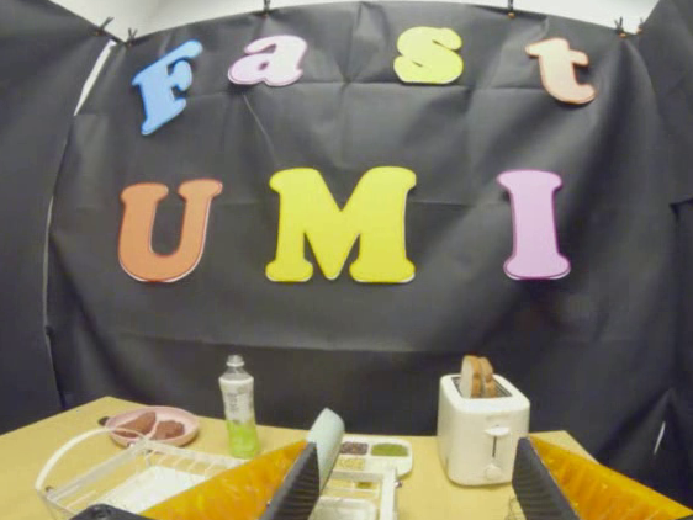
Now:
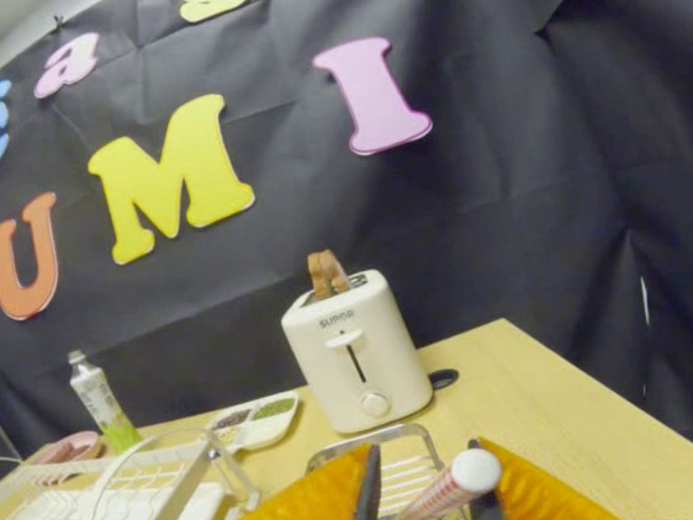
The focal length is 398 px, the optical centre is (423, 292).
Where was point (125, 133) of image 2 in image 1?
[316, 166]
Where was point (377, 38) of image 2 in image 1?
[554, 175]
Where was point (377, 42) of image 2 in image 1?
[553, 178]
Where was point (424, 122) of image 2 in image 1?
[564, 266]
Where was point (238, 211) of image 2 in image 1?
[396, 282]
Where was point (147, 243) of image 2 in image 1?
[304, 273]
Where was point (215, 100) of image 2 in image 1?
[408, 176]
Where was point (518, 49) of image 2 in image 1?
[651, 217]
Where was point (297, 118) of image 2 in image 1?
[470, 222]
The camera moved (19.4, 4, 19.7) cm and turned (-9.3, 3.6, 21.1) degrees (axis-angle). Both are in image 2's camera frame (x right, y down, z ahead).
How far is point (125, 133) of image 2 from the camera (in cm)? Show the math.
Same point in image 1: (316, 166)
Lens distortion: too large to triangulate
Estimated depth ~ 56.3 cm
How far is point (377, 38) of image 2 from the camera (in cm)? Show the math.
Same point in image 1: (554, 175)
Lens distortion: too large to triangulate
Estimated depth ~ 61.8 cm
